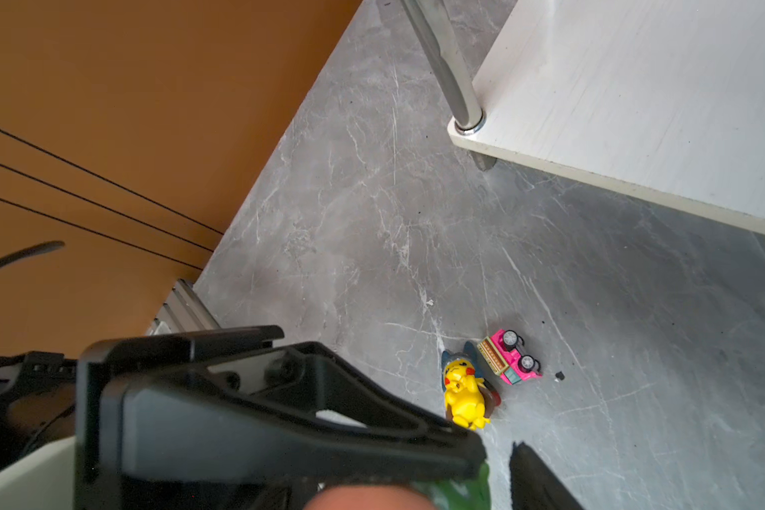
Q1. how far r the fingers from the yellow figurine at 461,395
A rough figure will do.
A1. ~19 cm

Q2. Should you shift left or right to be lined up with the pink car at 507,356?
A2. right

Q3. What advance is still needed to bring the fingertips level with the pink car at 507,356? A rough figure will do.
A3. ~16 cm

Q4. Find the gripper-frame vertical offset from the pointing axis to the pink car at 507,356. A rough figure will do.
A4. down: 10 cm

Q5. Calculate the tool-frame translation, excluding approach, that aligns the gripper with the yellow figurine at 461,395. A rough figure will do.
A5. right: 5 cm; down: 12 cm

